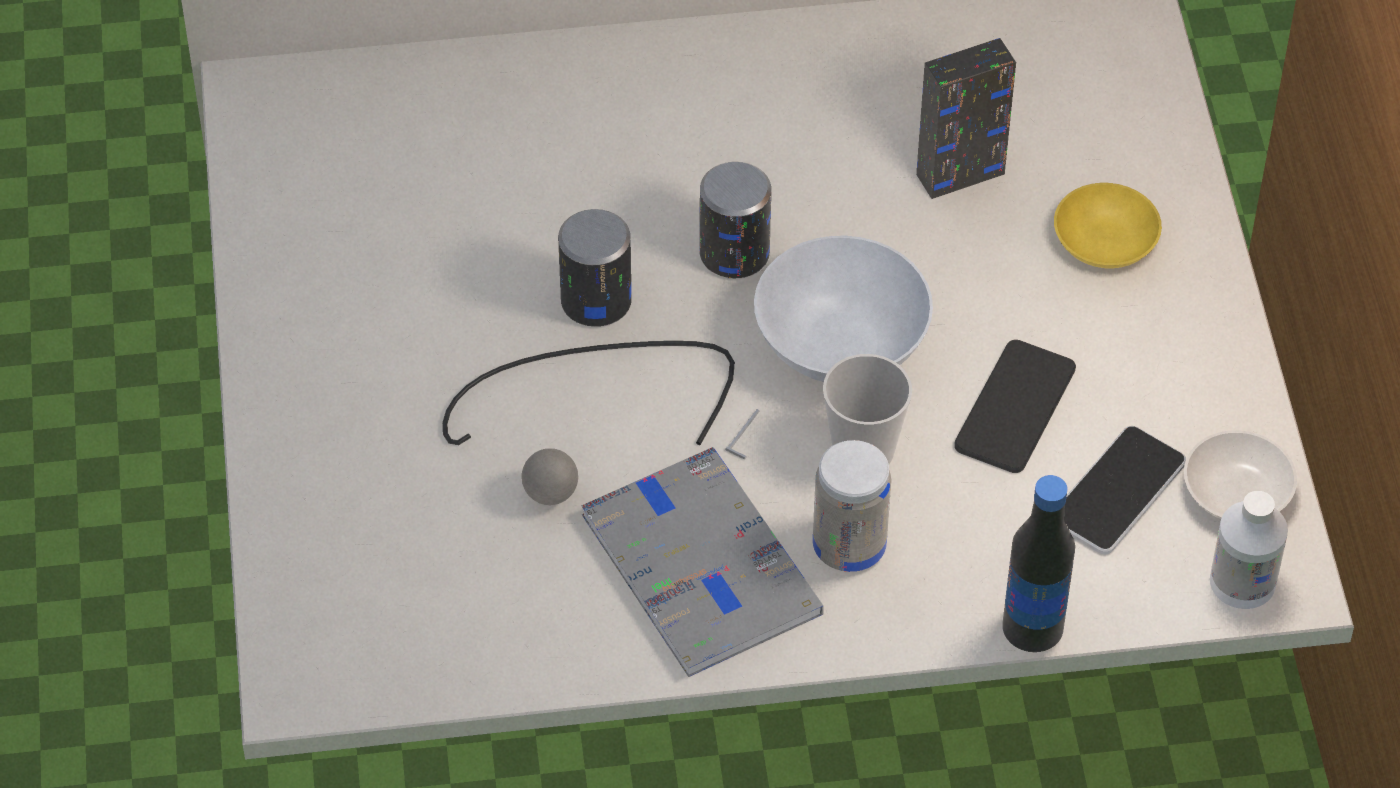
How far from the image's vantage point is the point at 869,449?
3610 millimetres

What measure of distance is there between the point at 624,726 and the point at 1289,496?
111.7 cm

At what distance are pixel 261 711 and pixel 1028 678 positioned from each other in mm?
1297

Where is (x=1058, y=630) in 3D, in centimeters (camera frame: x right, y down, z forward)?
(34.8, 22.9, 361.0)

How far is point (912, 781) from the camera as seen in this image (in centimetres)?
448.9

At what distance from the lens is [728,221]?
3.829 metres

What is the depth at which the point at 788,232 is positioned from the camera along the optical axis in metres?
3.946

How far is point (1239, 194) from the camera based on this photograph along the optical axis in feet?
16.586

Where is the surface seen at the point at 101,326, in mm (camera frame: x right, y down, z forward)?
(-790, -89, 4911)

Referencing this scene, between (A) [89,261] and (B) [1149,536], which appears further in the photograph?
(A) [89,261]

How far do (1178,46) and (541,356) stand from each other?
2.690 ft

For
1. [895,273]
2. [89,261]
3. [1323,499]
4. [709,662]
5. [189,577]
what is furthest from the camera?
[89,261]

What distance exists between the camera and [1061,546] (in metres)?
3.504

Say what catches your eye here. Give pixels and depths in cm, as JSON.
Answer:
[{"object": "book", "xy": [701, 561], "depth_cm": 366.8}, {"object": "jar", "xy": [851, 506], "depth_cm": 359.0}]

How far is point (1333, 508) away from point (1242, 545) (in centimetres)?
77.8

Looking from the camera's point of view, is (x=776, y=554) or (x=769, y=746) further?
(x=769, y=746)

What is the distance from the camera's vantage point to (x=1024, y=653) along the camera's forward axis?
362.3 cm

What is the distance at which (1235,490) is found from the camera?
147.14 inches
